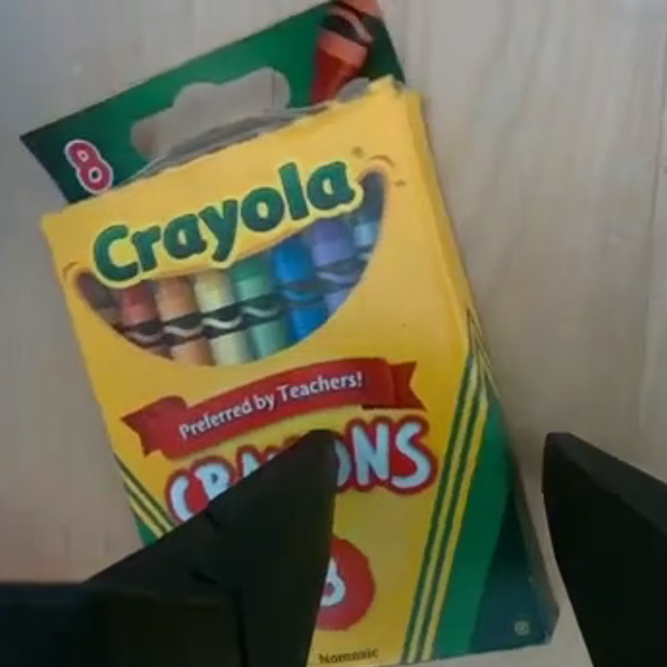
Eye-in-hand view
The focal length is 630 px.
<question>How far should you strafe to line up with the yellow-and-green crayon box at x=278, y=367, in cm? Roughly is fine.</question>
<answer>3 to the left</answer>
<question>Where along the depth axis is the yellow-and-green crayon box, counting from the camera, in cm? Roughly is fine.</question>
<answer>11</answer>
